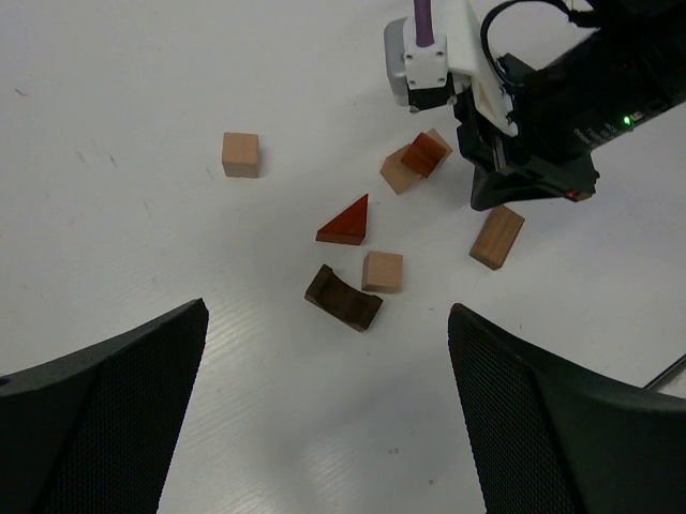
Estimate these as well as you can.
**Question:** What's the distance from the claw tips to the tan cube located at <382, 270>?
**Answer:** 0.216 meters

